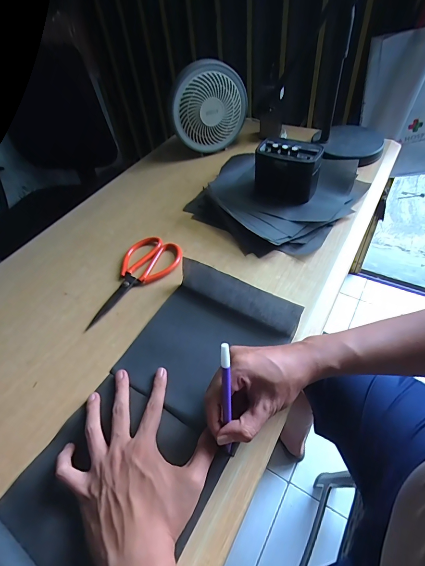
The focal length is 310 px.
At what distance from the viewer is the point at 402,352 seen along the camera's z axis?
350mm

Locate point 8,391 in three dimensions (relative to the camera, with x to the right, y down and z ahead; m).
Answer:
(-0.283, 0.151, 0.425)

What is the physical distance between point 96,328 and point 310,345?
31.8 centimetres

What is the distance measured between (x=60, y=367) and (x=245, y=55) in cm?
117.9

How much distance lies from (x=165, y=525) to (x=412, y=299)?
143.2cm

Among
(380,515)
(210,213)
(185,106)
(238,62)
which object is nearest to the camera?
(380,515)

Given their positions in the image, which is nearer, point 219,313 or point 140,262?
point 219,313

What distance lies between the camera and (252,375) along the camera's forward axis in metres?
0.330

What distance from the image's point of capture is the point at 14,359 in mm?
456

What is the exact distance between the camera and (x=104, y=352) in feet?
1.467

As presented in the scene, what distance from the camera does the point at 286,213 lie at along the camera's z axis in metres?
0.610

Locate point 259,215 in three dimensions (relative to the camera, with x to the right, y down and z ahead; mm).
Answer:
(95, -136, 613)

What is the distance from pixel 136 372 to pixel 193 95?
619 mm

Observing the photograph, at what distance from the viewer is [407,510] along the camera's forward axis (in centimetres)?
34.4

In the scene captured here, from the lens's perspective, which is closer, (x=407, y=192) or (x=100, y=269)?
(x=100, y=269)

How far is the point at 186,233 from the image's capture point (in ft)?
2.015

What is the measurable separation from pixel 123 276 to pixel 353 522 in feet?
2.002

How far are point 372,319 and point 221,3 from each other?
131.3cm

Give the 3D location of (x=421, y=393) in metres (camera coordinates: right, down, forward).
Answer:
(0.352, 0.186, 0.516)

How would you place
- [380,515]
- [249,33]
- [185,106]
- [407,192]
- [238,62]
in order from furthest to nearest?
1. [407,192]
2. [238,62]
3. [249,33]
4. [185,106]
5. [380,515]

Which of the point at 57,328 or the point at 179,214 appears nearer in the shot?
the point at 57,328

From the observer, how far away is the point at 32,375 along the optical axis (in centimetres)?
43.8

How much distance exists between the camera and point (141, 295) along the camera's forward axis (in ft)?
1.684
